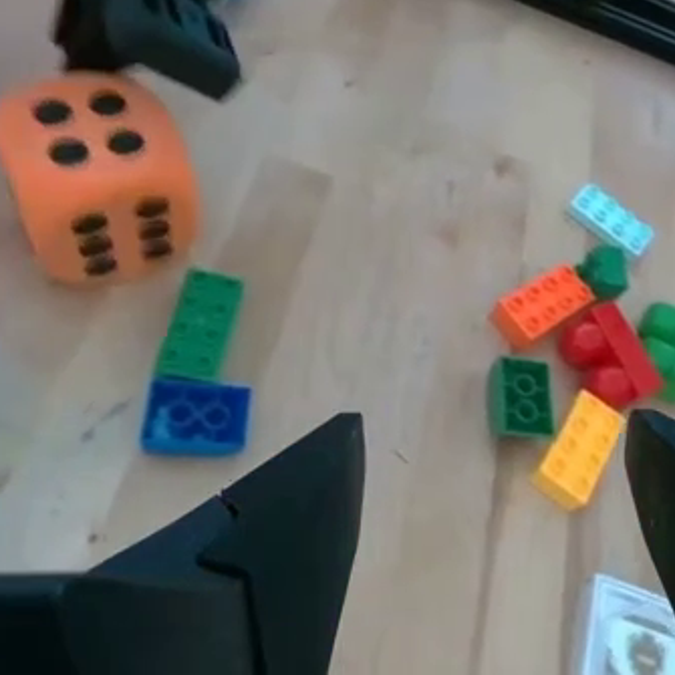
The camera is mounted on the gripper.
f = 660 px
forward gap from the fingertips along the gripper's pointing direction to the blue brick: 18.7 cm
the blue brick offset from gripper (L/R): left 12.6 cm
